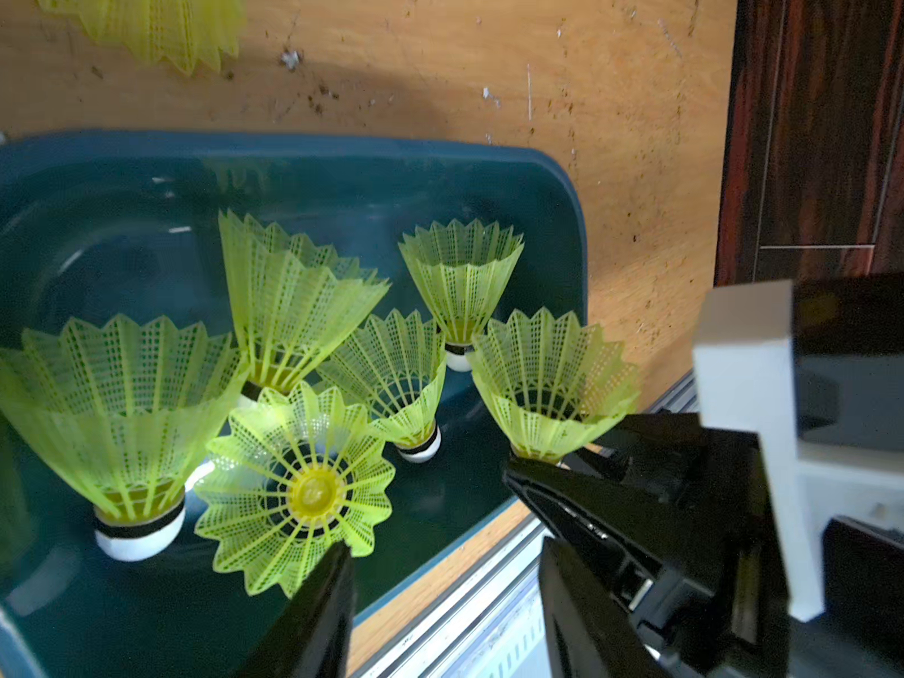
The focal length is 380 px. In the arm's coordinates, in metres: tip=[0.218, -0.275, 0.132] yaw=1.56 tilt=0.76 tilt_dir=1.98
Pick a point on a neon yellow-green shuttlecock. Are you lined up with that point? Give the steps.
Neon yellow-green shuttlecock: pixel (294, 495)
Where the gripper would land if lowered straight down: (303, 442)
Error right in the picture ≈ -0.006 m
Error up in the picture ≈ -0.019 m
Picture right, in the arm's axes = (cos(yaw), sin(yaw)) = (cos(1.56), sin(1.56)) = (0.011, 1.000)
Picture up, in the arm's axes = (-sin(yaw), cos(yaw)) = (-1.000, 0.011)
Move = error right * picture right + error up * picture up = -0.006 * (0.011, 1.000) + (-0.019) * (-1.000, 0.011) = (0.019, -0.006) m
Target = tip + move = (0.218, -0.275) + (0.019, -0.006) = (0.237, -0.281) m
Distance to move = sqrt(0.019^2 + (-0.006)^2) = 0.01992 m
Lined up (within 0.02 m)? 0.01992 < 0.02, so yes
